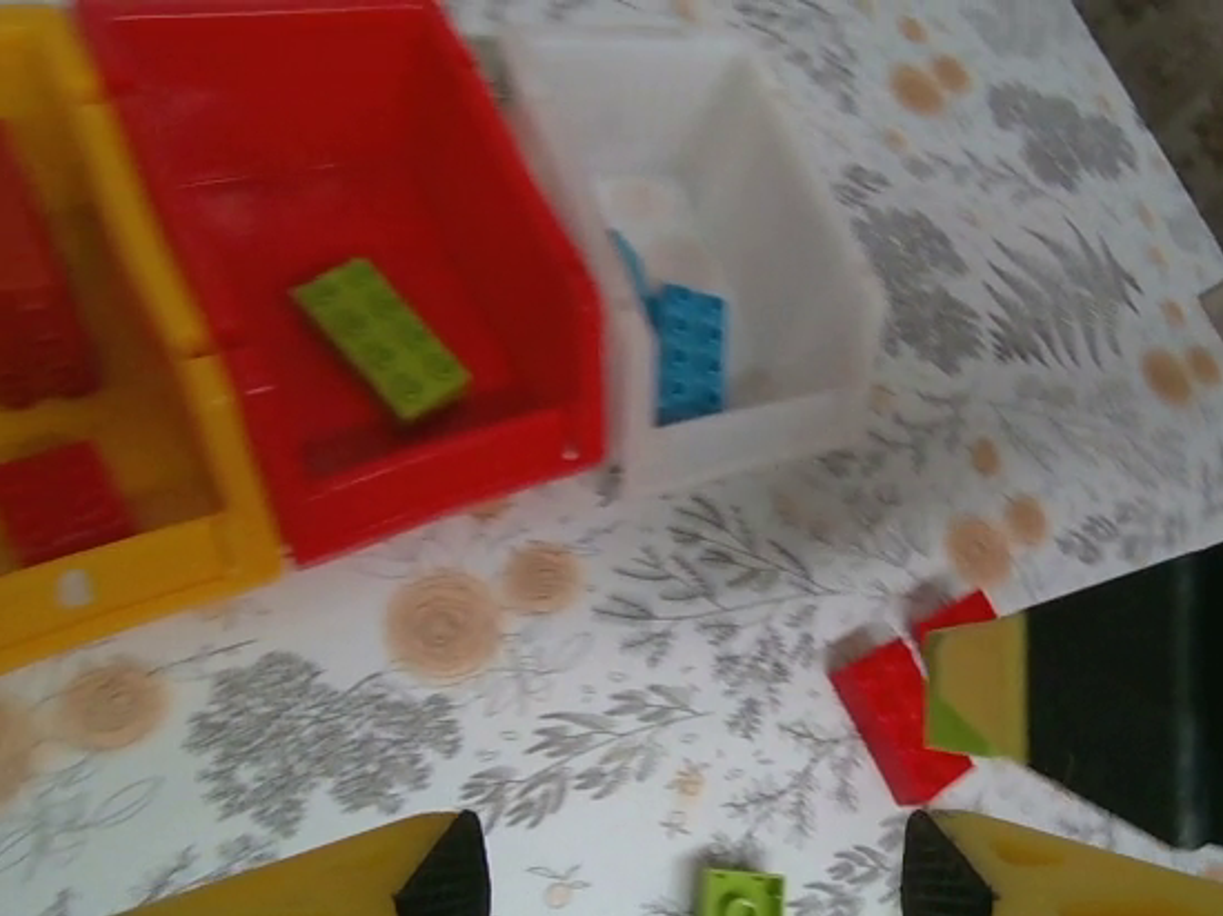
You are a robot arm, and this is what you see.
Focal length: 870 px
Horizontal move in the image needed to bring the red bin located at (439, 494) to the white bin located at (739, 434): right.
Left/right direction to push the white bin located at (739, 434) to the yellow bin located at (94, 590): left.
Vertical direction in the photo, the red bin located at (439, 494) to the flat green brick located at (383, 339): up.
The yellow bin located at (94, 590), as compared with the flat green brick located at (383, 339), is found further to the left in the image.
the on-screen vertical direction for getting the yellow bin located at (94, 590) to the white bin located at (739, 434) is up
